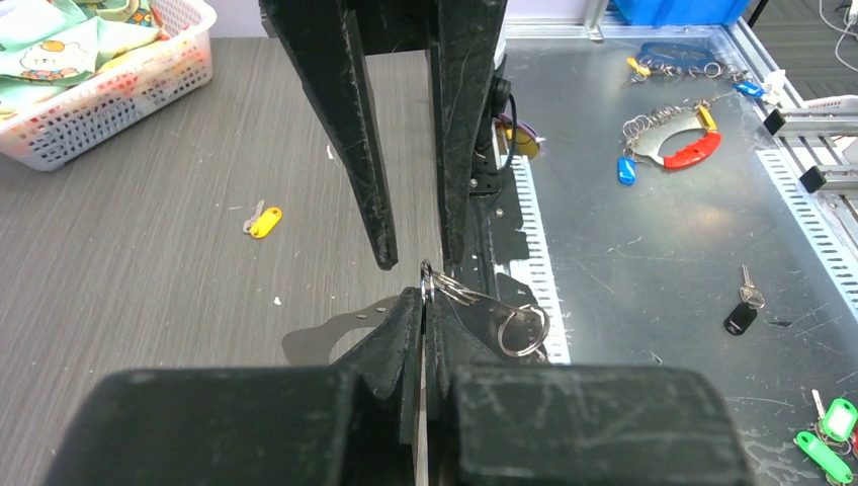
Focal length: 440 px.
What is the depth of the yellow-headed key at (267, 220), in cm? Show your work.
Actual size ≈ 4.8 cm
Edges: (254, 237), (278, 208)
Size in pixels = √((278 − 254)² + (237 − 208)²) = 38 px
Depth = focal length × actual size ÷ size in pixels = 440 × 4.8 ÷ 38 = 55.6 cm
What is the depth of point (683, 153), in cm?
61.8
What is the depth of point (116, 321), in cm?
48.0
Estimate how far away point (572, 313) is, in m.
0.492
